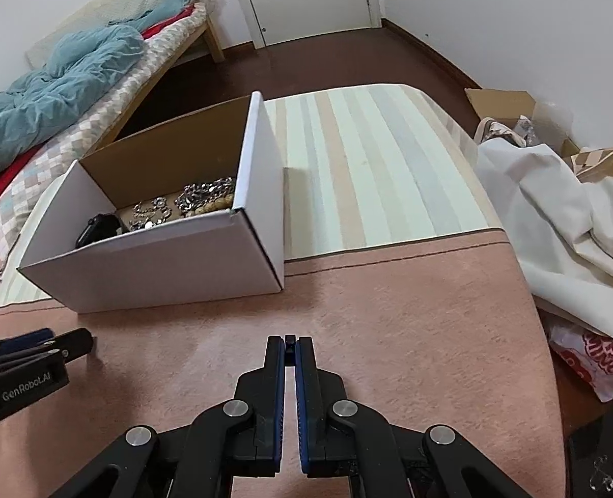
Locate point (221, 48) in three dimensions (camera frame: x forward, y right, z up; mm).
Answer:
(1908, -599, 1487)

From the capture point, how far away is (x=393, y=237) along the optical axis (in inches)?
7.58

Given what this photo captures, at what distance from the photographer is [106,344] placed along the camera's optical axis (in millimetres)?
184

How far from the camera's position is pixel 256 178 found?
15.3 cm

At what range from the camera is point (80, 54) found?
2.789 feet

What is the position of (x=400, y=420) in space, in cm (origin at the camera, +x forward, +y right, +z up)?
(12.8, 4.6, -8.0)

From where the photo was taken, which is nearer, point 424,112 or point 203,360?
point 203,360

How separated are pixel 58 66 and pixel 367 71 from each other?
4.772 feet

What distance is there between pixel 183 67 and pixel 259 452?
2559 mm

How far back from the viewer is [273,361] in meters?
0.096

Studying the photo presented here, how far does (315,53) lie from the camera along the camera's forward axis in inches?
64.79

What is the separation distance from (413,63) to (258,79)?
0.832 meters

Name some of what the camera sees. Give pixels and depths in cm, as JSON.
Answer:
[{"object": "pink cloth", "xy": [393, 317], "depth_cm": 16.1}, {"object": "box", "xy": [169, 271], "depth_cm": 16.1}]

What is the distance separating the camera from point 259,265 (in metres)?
0.160

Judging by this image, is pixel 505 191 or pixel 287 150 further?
pixel 505 191

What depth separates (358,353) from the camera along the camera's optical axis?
0.153 metres

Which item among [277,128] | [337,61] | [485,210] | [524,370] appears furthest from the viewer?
[337,61]

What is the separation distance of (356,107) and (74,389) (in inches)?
13.91
